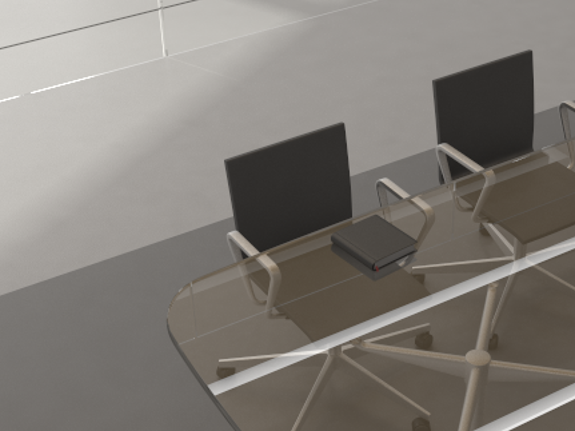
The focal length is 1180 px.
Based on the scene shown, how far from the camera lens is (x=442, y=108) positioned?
13.0 feet

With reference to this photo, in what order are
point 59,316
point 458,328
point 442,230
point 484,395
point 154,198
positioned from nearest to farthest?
1. point 484,395
2. point 458,328
3. point 442,230
4. point 59,316
5. point 154,198

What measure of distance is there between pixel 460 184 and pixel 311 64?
250cm

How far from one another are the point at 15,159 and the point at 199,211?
96 centimetres

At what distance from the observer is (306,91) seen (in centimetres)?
566

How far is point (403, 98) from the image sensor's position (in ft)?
18.3

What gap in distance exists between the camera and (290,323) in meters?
3.00

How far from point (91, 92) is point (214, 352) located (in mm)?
3061

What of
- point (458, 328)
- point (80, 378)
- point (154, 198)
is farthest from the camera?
point (154, 198)

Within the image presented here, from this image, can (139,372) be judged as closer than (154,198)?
Yes

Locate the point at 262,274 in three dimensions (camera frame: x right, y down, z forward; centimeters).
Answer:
(-7, 16, 319)

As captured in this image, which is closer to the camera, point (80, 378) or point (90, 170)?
point (80, 378)

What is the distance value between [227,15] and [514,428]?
3.86 m

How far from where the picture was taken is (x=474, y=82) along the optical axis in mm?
4014

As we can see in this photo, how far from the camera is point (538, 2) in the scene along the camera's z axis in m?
6.45

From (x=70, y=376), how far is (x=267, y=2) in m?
2.83

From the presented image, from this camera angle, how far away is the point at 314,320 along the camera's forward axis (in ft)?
9.87

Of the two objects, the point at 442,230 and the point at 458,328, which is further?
the point at 442,230

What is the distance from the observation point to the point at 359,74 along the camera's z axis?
228 inches

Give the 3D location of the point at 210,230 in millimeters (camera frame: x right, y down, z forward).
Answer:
(-304, 58, 4678)

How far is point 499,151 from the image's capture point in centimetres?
418

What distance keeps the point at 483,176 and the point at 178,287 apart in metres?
1.34

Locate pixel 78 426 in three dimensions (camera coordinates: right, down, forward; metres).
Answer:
(-0.66, 0.67, 3.77)
